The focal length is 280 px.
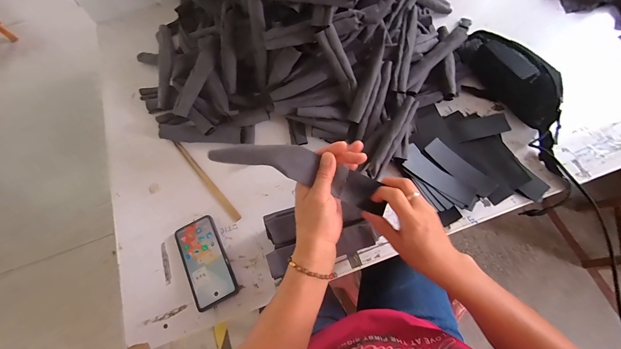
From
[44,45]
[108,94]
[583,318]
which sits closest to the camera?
[108,94]

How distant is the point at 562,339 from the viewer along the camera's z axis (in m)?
0.340

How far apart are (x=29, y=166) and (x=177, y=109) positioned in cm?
196.7

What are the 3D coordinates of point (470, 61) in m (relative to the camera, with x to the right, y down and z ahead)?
(0.380, -0.268, 0.662)

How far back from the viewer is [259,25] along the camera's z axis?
0.524 metres

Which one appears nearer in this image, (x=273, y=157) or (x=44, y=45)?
(x=273, y=157)

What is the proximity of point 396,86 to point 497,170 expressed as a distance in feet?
0.895

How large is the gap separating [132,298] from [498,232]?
4.576ft

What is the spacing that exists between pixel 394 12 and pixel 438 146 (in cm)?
32.6

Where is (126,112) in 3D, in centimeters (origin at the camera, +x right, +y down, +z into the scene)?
(-44.9, -15.3, 67.8)

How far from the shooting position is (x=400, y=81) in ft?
1.903

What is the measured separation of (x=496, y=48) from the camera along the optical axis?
626 millimetres

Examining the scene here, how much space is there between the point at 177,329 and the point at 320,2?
2.044ft

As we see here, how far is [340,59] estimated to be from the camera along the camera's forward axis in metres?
0.527

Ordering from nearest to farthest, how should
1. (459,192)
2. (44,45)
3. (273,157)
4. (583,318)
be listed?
(273,157)
(459,192)
(583,318)
(44,45)

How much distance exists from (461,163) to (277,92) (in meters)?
0.417

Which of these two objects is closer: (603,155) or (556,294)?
(603,155)

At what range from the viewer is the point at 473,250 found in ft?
4.198

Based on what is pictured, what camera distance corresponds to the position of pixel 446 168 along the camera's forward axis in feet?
1.898

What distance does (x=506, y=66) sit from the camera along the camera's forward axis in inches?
24.52

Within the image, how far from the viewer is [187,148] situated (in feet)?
2.066

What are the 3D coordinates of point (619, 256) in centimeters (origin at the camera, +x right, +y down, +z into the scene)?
(117.0, 31.2, 105.1)

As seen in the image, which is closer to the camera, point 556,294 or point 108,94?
point 108,94
